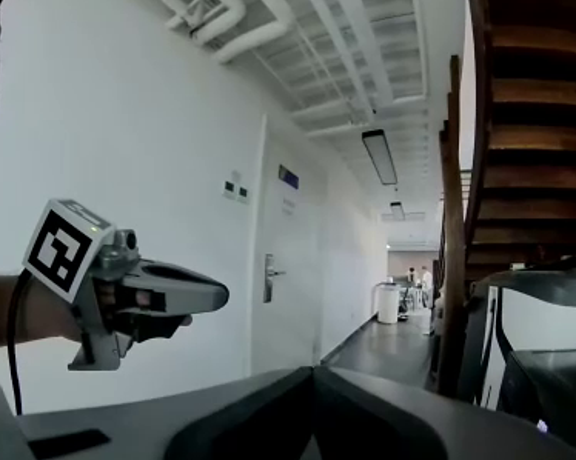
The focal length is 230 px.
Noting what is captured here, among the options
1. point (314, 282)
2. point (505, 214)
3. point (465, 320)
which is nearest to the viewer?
point (505, 214)

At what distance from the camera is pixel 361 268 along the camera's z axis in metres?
3.714

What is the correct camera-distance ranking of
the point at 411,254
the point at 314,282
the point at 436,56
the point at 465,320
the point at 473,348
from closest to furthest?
the point at 473,348 < the point at 436,56 < the point at 465,320 < the point at 314,282 < the point at 411,254

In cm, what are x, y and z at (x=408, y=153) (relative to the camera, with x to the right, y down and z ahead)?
(152.3, -102.2, 269.8)

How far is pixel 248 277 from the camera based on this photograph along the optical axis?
1.431 meters

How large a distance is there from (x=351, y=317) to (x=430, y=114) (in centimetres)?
280.4

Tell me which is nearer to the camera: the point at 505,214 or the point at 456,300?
the point at 505,214

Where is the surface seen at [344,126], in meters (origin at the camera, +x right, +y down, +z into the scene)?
(0.491, -0.942, 1.991)

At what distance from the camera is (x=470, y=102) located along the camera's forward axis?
1290 mm

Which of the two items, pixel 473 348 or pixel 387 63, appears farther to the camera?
pixel 387 63

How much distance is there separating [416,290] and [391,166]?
3.324 meters

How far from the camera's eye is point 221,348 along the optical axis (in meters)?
1.177

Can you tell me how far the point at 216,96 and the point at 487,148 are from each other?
1573mm

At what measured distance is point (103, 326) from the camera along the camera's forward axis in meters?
0.193

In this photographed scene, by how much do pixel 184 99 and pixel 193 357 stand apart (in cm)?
129.0

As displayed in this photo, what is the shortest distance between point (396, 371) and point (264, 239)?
198.0 centimetres

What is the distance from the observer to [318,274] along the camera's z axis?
228.8cm

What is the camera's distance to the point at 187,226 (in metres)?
1.084

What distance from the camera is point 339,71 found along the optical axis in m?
1.625

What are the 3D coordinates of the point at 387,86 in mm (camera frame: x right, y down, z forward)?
(682, -1045, 1455)

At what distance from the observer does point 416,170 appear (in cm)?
307.3

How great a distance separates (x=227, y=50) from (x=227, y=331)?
159.5 cm

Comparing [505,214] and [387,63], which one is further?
[387,63]
